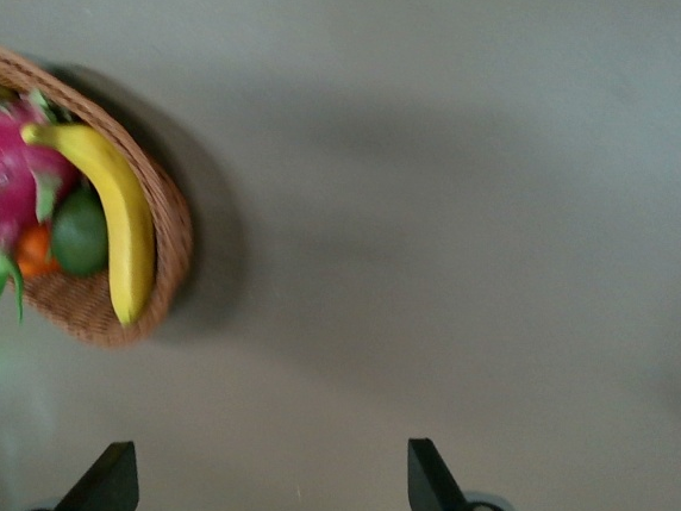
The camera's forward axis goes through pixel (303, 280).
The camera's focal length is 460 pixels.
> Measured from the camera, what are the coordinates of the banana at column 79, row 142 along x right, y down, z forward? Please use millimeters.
[-193, -119, 394]
